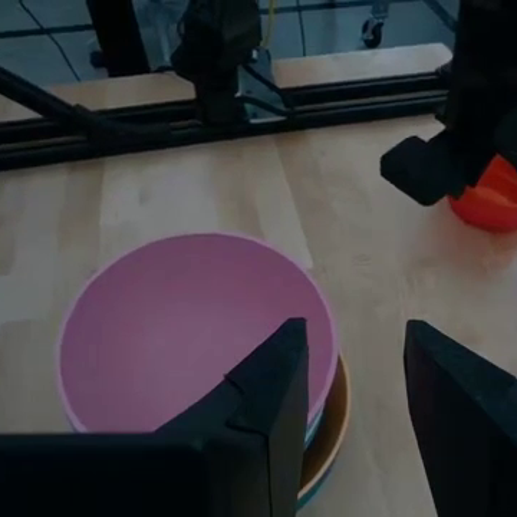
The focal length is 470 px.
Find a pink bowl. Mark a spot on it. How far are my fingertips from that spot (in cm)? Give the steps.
Where the fingertips would meet: at (353, 341), depth ≈ 10.9 cm
Pink bowl: at (174, 313), depth ≈ 31.1 cm
Forward = object depth - fingertip depth = 31.1 - 10.9 = 20.2 cm
Right of the fingertips ≈ -10.0 cm
Down from the fingertips ≈ 1.6 cm
Distance = √(forward² + right² + down²) = √(20.2² + (-10.0)² + 1.6²) = 22.6 cm
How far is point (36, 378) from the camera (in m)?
0.402
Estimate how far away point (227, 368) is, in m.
0.310
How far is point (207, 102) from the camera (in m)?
0.579
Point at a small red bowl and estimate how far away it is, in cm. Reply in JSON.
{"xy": [499, 206], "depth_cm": 48.3}
